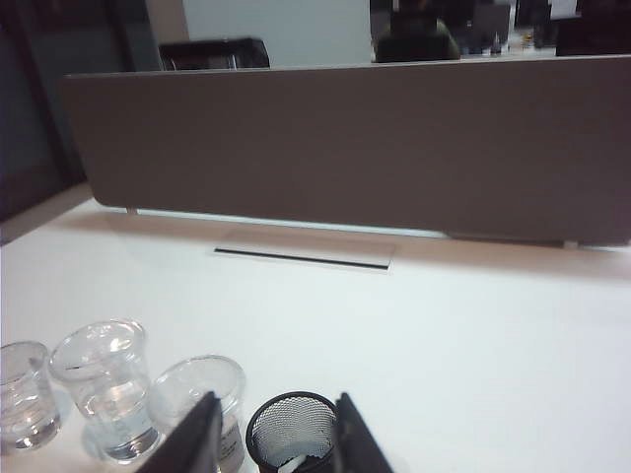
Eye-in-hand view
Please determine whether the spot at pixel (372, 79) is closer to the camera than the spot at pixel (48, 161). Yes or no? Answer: yes
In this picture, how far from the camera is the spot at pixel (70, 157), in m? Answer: 3.311 metres
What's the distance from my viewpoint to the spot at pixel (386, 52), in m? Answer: 2.691 metres
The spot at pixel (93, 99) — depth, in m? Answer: 1.009 metres
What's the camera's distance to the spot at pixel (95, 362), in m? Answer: 0.458 metres
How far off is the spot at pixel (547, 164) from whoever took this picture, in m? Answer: 0.801 metres
